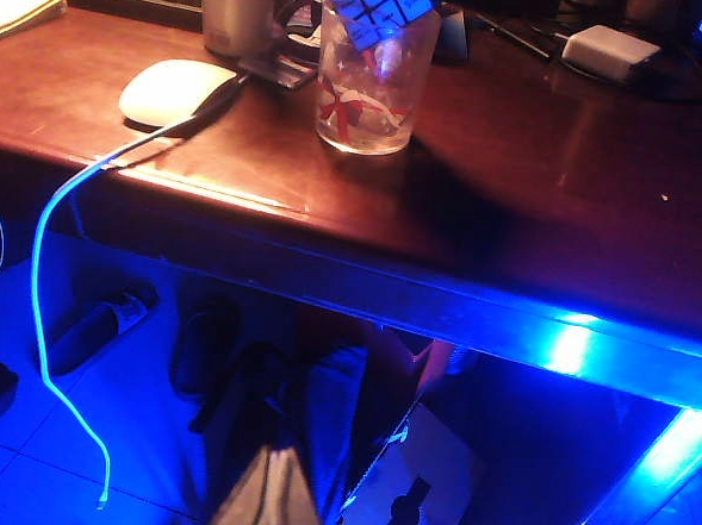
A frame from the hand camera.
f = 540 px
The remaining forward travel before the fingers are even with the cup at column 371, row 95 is 301 mm.
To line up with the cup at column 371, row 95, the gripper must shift right.
